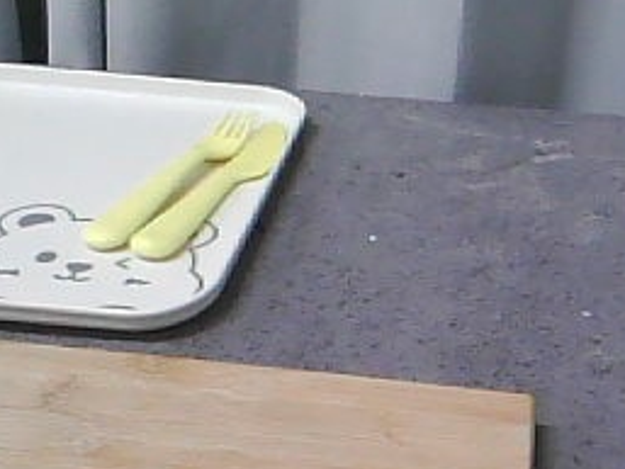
Determine the distance from the surface at (93,253) to the surface at (421,249). A rough figure will do. Spell it out.
Fifteen centimetres
Determine the distance from the surface at (169,312) to the surface at (562,455). A rough figure will do. Spell it out.
Seventeen centimetres
Determine the distance from the surface at (609,390) to the surface at (409,66). A rough figure will do. Spell it out.
Thirty-five centimetres
Tell me: the surface at (409,66) or the surface at (390,356), which is nearer the camera?
The surface at (390,356)
Compared with the surface at (609,390), is the surface at (421,249) farther from the camera? Reply YES or NO.
YES
Which of the surface at (562,455) and the surface at (93,253) is the camera farther from?
The surface at (93,253)
What's the range from the camera to the surface at (169,312)? A rough figure will do. Spell it out.
Fifty-one centimetres
